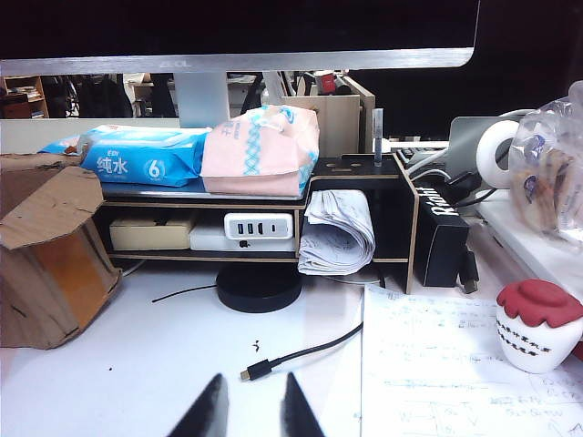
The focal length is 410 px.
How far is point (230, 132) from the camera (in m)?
0.45
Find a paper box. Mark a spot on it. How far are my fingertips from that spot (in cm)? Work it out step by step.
Where the fingertips would meet: at (258, 378), depth: about 9.6 cm
Paper box: at (59, 277), depth: about 37.5 cm
Forward = object depth - fingertip depth = 37.5 - 9.6 = 27.9 cm
Right of the fingertips: about -20.4 cm
Down from the fingertips: about 1.7 cm
Distance = sqrt(forward^2 + right^2 + down^2) = sqrt(27.9^2 + (-20.4)^2 + 1.7^2) = 34.6 cm
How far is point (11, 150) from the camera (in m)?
0.70
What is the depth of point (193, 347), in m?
0.39
